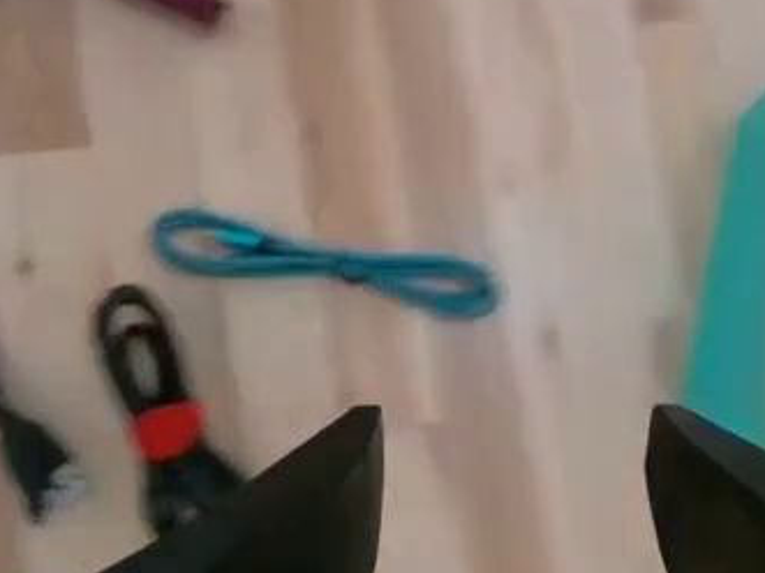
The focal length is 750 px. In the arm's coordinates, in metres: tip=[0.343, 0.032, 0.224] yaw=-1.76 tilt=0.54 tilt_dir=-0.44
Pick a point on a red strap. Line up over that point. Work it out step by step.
Red strap: at (167, 426)
Going straight down, the gripper lands at: (393, 435)
Error right in the image ≈ -0.091 m
Error up in the image ≈ 0.003 m
Image right, in the arm's axes = (cos(yaw), sin(yaw)) = (cos(-1.76), sin(-1.76)) = (-0.188, -0.982)
Image up, in the arm's axes = (-sin(yaw), cos(yaw)) = (0.982, -0.188)
Move = error right · image right + error up · image up = -0.091 · (-0.188, -0.982) + 0.003 · (0.982, -0.188) = (0.020, 0.089) m
New position = tip + move = (0.343, 0.032) + (0.020, 0.089) = (0.363, 0.121) m
Distance to move = √(0.020² + 0.089²) = 0.091 m
Lined up before moving (within 0.02 m)? 0.091 ≥ 0.02, so no
